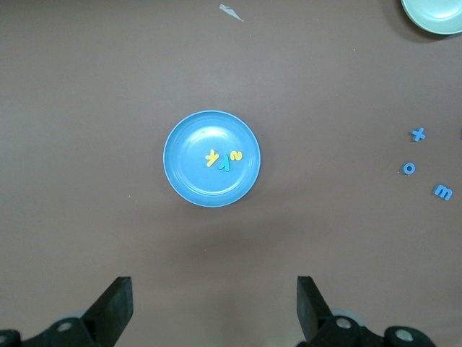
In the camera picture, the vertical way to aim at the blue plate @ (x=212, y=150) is up.
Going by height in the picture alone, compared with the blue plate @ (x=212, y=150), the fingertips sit lower.
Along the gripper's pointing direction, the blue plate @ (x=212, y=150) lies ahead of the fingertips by 42.9 centimetres.
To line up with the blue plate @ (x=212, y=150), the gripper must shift left.
